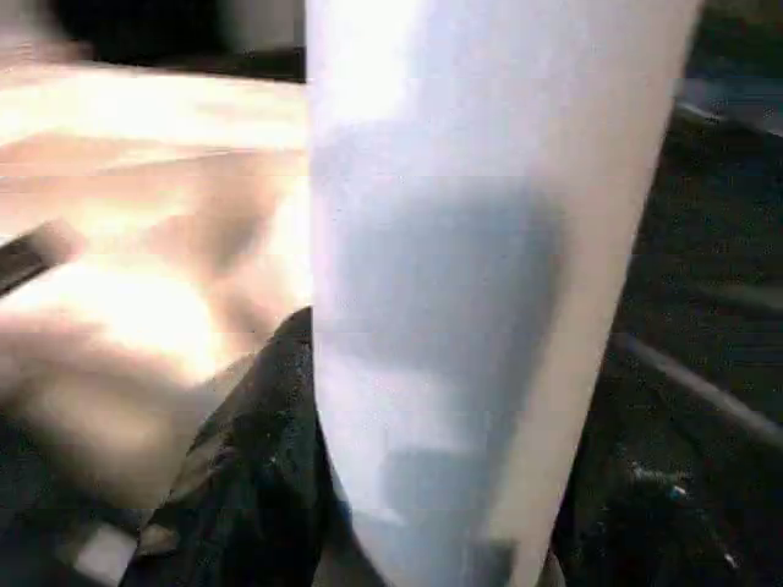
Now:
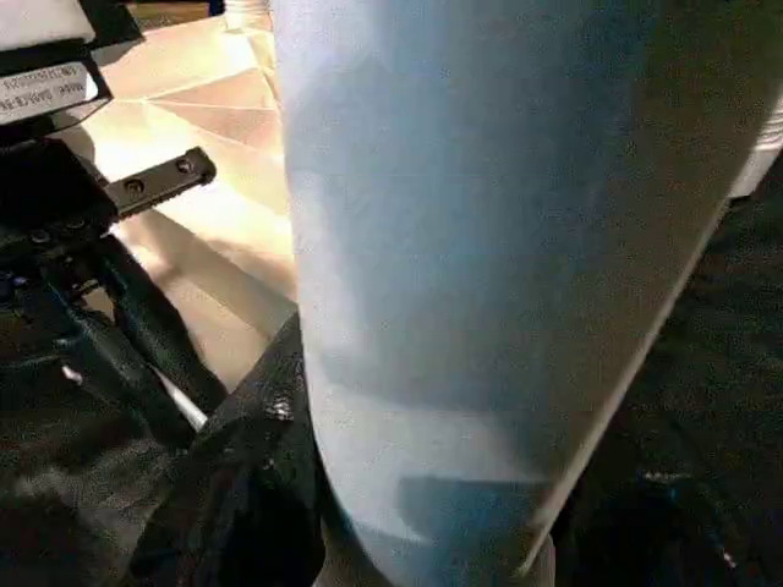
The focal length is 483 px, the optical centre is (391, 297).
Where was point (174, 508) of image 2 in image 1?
on the gripper
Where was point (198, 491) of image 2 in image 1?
on the gripper
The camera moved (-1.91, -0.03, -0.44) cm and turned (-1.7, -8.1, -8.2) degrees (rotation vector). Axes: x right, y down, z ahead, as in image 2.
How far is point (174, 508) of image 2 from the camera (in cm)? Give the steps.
In image 1: it moves with the camera, so can't triangulate
Estimated depth ≈ 6.1 cm
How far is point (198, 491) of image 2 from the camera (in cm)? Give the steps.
In image 1: it moves with the camera, so can't triangulate
Estimated depth ≈ 6.3 cm
